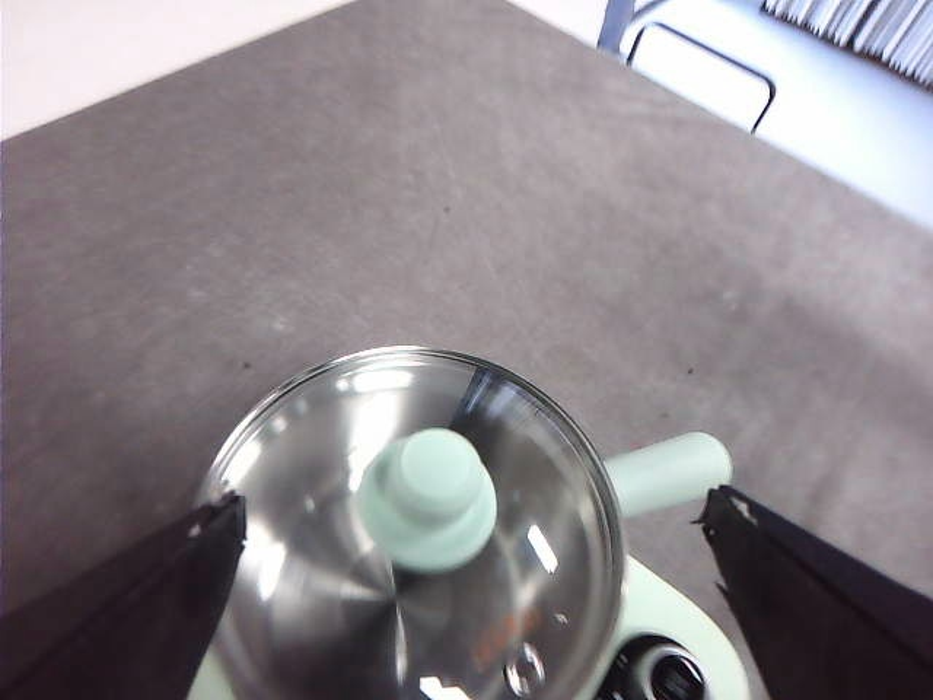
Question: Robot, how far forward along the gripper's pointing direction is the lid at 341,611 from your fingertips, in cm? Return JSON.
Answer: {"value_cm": 7.8}

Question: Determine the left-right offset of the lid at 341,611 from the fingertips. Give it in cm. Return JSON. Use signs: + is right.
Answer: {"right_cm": -4.8}

